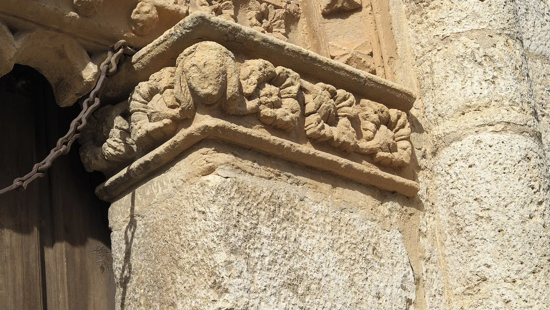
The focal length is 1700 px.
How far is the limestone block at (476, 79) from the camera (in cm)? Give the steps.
Edge pixels: (466, 30), (483, 132)
Physical size ~ 24.8 cm
Size in the image = sqrt((483 - 466)**2 + (132 - 30)**2) = 103 px
Distance = focal length * physical size / size in the image = 1700 * 24.8 / 103 = 409.3 cm
